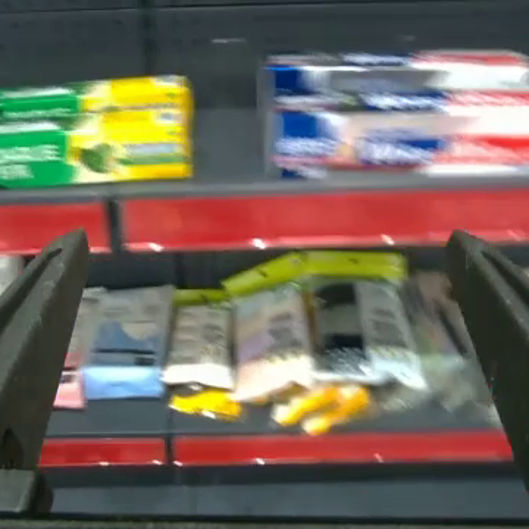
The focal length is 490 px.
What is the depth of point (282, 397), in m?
0.661
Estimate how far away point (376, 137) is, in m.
0.361
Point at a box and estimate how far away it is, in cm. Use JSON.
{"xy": [109, 146], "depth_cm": 37.2}
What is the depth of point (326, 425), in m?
0.640
